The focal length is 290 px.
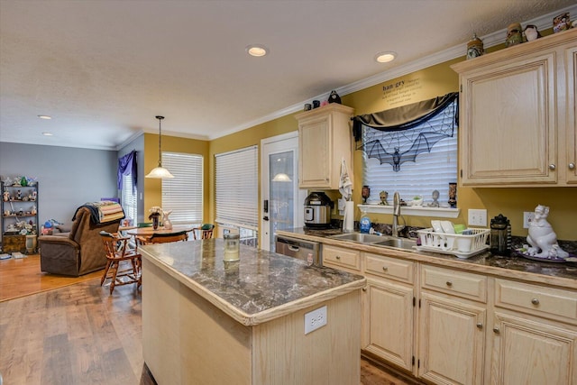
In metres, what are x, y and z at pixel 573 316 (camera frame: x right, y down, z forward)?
(1.37, 0.60, 1.42)

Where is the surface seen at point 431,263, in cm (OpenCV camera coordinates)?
(94, 47, 194)

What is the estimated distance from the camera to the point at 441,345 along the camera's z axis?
190 cm

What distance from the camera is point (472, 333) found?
1752 mm

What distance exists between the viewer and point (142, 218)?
17.8 ft

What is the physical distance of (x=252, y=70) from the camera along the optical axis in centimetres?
280

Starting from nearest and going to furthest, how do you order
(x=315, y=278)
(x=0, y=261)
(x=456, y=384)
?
(x=315, y=278) < (x=456, y=384) < (x=0, y=261)

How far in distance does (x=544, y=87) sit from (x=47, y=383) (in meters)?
3.80

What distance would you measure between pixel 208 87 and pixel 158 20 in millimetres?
1285

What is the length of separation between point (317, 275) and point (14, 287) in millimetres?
4939

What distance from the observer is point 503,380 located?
5.35 feet

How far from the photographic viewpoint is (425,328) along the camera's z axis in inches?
77.7

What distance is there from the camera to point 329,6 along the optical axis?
184 cm

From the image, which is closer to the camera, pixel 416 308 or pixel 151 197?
pixel 416 308

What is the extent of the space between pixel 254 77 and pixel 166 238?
2.30 meters

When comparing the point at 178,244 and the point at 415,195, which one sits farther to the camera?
the point at 415,195

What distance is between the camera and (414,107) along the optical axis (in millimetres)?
2607

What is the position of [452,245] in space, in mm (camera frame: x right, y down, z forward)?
(1080, 351, 1944)

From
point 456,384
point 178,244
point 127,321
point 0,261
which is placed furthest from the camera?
point 0,261

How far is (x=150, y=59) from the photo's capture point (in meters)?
2.57

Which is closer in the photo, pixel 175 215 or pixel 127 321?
pixel 127 321

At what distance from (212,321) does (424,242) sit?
155 cm

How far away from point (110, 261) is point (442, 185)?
4183 millimetres
